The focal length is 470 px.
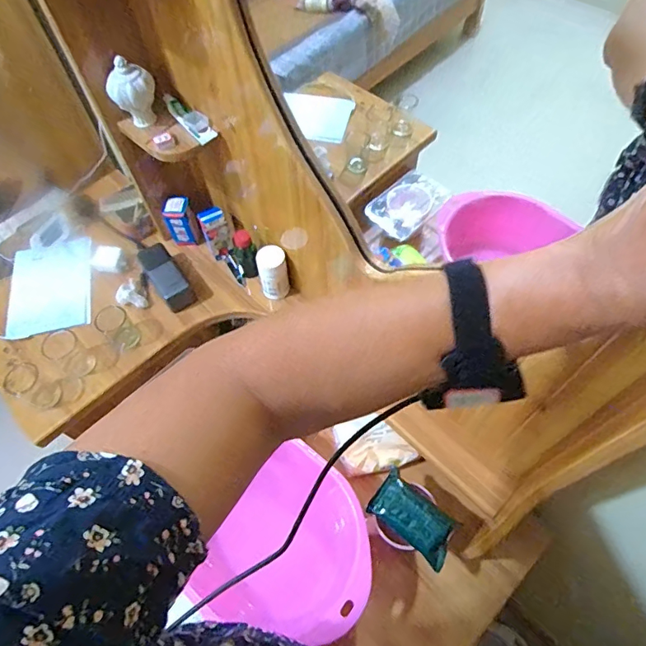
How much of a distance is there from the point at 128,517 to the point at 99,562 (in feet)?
0.069

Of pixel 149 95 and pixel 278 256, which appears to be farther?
pixel 278 256

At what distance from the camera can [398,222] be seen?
0.982 metres

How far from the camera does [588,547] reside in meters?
1.128

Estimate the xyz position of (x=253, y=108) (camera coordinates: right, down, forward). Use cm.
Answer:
(-9.2, -28.3, 62.3)

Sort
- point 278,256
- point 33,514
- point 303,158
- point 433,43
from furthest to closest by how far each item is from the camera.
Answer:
1. point 433,43
2. point 278,256
3. point 303,158
4. point 33,514

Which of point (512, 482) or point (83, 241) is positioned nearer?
point (512, 482)

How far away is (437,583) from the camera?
70.5cm

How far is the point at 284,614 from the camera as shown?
2.151 feet

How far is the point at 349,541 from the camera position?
2.304 ft

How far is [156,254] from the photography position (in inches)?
34.93

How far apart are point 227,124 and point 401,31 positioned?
1.706 m

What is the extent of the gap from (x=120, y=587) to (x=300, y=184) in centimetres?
53.2

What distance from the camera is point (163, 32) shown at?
62.6 cm

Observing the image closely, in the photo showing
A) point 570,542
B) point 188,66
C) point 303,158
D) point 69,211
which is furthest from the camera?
point 69,211

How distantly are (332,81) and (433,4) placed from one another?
1231 mm

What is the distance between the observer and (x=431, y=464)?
30.86 inches

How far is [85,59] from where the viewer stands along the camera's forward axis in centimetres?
71.1

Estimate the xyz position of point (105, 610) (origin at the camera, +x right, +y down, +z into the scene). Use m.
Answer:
(-0.086, 0.114, 0.185)

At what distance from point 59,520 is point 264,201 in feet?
2.143

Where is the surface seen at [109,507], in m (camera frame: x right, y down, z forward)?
(-0.092, 0.079, 0.202)

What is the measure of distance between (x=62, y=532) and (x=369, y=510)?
55.3cm

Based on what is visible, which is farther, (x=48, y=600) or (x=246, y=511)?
(x=246, y=511)
